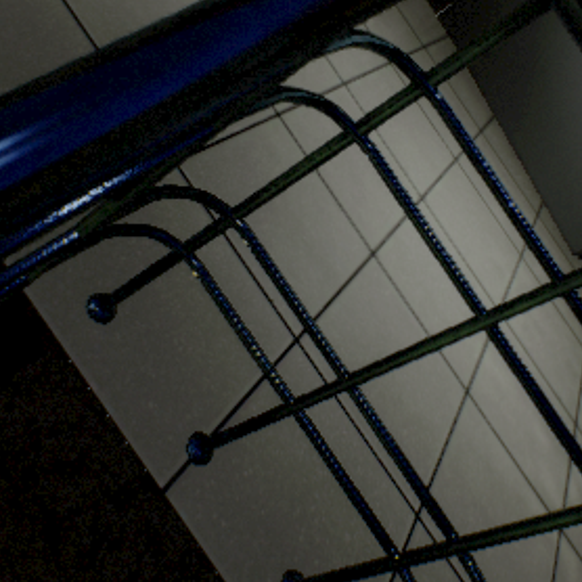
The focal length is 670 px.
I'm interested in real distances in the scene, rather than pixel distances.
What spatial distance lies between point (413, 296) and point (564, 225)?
5.10ft

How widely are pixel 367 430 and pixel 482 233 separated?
1259 mm

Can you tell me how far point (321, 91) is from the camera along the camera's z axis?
7.14 feet

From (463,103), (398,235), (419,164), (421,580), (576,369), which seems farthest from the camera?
(463,103)

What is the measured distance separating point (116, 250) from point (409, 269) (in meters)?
1.05

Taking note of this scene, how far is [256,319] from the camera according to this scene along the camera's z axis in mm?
1546

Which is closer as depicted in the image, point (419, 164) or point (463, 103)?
point (419, 164)

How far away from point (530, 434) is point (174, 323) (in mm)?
1379

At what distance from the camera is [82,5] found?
5.01ft

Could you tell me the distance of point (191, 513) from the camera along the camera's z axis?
1258mm

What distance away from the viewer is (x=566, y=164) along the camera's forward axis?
3.15 metres

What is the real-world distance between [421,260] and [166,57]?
6.20 feet

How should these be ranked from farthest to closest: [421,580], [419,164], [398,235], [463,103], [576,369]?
1. [463,103]
2. [576,369]
3. [419,164]
4. [398,235]
5. [421,580]

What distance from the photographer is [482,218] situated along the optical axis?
270 centimetres

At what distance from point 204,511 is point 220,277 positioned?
1.55 ft

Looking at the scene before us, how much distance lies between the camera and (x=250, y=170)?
174cm

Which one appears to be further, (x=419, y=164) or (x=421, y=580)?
(x=419, y=164)

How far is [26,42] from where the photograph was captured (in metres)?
1.37

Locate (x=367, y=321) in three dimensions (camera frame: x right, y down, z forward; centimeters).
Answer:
(21, 7, 184)

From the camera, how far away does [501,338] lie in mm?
920

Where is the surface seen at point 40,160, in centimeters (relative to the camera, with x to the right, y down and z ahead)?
(-13, -7, 35)

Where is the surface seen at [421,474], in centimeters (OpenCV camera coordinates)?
(33, 43, 175)
